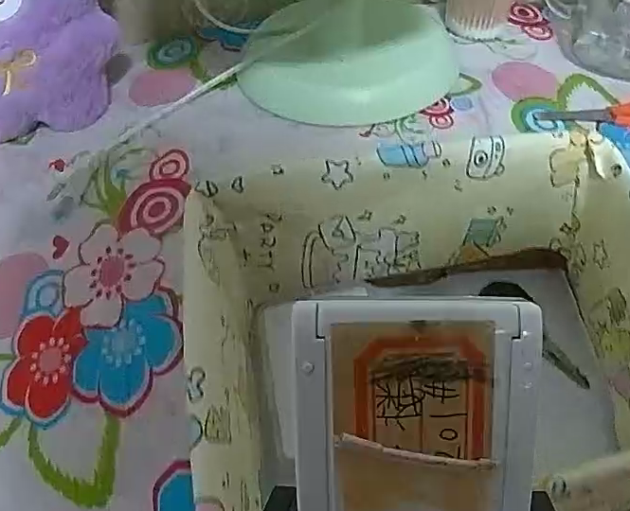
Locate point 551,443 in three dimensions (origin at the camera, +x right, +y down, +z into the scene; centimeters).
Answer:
(11.3, 8.9, 25.1)

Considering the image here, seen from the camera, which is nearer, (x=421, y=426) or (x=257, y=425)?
(x=421, y=426)

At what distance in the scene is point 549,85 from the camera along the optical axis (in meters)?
0.429

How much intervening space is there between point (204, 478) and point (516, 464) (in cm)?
10.9

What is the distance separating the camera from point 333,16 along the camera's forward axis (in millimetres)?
401

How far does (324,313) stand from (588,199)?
0.699ft

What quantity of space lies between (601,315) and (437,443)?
0.201 m

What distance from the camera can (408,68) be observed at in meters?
0.417

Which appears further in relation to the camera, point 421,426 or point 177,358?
point 177,358

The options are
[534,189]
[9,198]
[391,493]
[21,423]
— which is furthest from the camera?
[9,198]

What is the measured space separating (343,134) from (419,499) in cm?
33.2

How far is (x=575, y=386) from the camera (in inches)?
10.56

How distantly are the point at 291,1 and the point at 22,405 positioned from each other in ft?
1.306

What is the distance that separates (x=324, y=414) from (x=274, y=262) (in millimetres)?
187

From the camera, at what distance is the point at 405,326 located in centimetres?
9.6

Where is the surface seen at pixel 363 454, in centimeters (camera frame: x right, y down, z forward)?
(0.8, 3.4, 9.6)

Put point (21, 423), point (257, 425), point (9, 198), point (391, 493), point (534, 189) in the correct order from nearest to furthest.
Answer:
point (391, 493), point (257, 425), point (534, 189), point (21, 423), point (9, 198)

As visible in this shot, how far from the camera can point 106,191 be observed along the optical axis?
1.273ft

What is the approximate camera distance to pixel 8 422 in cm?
29.0

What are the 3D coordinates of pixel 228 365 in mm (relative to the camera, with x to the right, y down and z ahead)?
(-33, 41, 215)

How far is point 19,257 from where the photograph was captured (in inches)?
14.19

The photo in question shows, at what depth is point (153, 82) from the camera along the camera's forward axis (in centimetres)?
46.0

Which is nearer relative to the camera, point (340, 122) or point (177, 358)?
point (177, 358)
